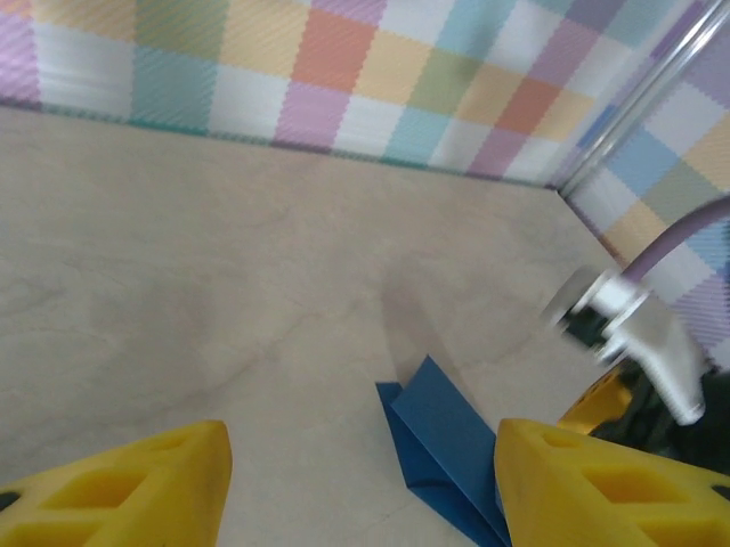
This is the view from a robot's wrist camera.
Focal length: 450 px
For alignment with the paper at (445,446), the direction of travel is right.
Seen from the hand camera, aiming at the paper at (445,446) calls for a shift down.
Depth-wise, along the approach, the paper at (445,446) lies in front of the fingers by 18.2 centimetres.
